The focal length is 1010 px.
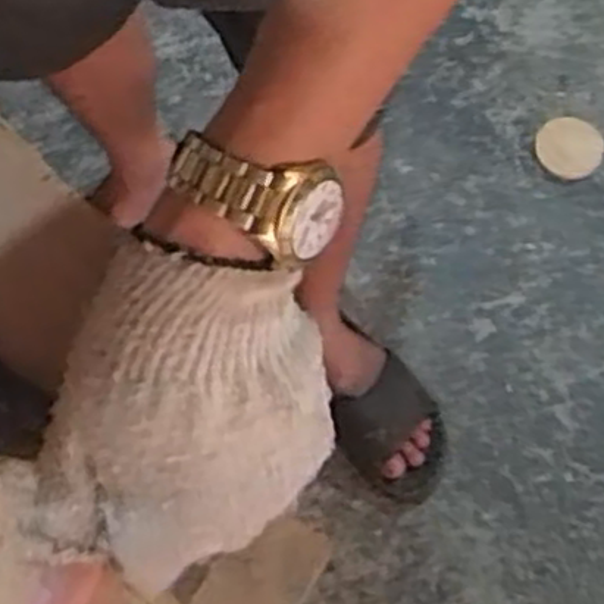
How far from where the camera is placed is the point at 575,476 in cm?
113.0

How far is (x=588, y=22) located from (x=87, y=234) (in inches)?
41.95

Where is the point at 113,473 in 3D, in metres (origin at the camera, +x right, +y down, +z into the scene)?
(-0.061, 0.055, 0.332)

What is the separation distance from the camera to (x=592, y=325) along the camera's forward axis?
46.39 inches

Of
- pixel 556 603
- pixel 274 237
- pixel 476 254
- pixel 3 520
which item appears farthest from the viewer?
pixel 476 254

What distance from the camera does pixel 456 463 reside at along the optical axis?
45.07 inches

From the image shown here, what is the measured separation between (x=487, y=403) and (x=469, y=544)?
0.507 ft

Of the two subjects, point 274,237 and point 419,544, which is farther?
point 419,544

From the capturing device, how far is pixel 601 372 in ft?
3.798

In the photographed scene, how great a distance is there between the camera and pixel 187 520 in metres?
0.336

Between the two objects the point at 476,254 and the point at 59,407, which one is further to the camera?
the point at 476,254

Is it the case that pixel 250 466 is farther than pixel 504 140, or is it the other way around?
pixel 504 140

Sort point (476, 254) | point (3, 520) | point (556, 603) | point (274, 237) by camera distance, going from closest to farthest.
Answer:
point (274, 237) < point (3, 520) < point (556, 603) < point (476, 254)

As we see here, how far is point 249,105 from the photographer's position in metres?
0.319

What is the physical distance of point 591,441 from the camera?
1139mm

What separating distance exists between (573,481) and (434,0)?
2.915 feet

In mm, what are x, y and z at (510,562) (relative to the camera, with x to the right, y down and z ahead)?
(221, 274, 1111)

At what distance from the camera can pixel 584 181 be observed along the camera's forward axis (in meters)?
1.238

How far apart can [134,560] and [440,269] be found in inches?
35.77

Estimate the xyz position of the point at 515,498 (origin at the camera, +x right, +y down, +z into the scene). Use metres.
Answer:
(0.231, 0.212, 1.132)

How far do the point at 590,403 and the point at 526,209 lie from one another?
0.790ft

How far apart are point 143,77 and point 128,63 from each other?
0.041m

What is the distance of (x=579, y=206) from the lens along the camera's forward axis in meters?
1.225
